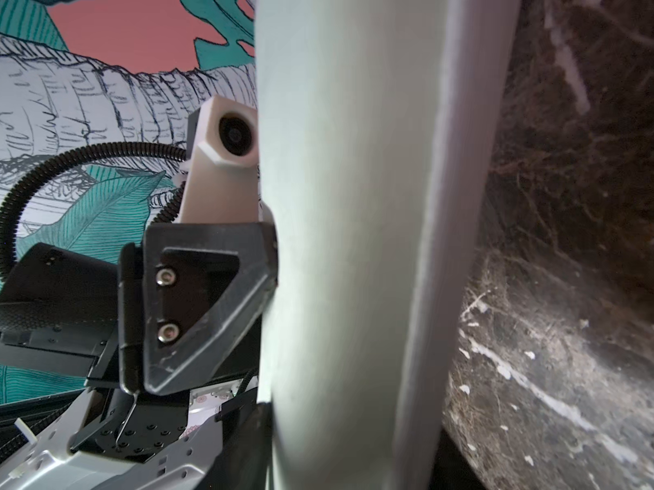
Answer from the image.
Quick one: how much further out is point (198, 37) than point (573, 25)? A rough figure will do. Write numbers in words.
Answer:
twenty-seven centimetres
Find the depth of point (166, 348). A rough figure will do. Write numbers in words.
Answer:
eleven centimetres
Need depth of point (498, 365) from the camera. A rough figure will do. Write numbers in words.
Answer:
sixteen centimetres
I'd like the distance from the camera to point (200, 208). A rough figure will do. Write numbers in words.
Answer:
sixteen centimetres
